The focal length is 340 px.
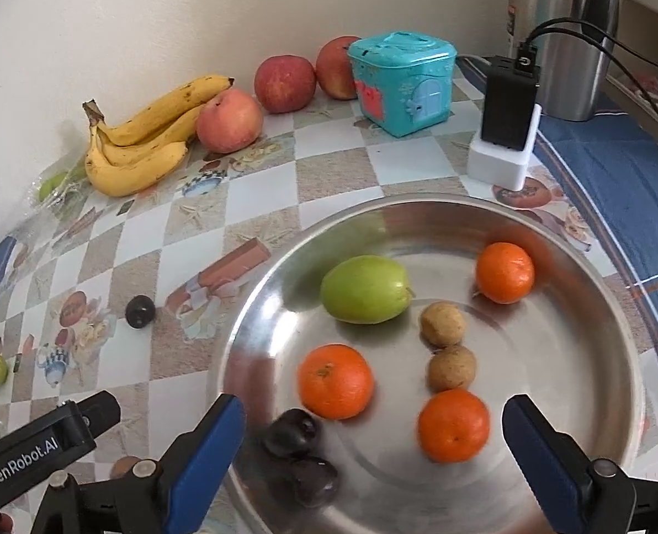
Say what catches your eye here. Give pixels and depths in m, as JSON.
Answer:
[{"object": "steel plate", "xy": [493, 523], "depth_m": 0.120}]

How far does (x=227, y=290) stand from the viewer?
242mm

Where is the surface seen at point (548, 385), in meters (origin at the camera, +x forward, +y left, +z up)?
(0.154, -0.124, -0.065)

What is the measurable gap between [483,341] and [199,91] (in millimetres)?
392

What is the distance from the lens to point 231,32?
1.167 ft

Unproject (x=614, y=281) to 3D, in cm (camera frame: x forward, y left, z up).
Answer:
(17.6, -19.9, -0.4)

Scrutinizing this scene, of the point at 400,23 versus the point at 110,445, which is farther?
the point at 400,23

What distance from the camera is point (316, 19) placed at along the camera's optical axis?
0.356 meters

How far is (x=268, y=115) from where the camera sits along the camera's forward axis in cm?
38.4

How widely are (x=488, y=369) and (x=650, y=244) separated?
190 mm

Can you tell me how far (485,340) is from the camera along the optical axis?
18.0cm

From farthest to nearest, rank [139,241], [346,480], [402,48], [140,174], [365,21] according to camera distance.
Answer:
[365,21] → [140,174] → [139,241] → [402,48] → [346,480]

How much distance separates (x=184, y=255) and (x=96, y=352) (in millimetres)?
121

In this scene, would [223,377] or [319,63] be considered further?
[319,63]

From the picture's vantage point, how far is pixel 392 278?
179mm

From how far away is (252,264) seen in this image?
9.83 inches

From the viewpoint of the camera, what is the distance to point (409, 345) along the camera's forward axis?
190mm

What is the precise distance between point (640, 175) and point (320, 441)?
1.232 feet
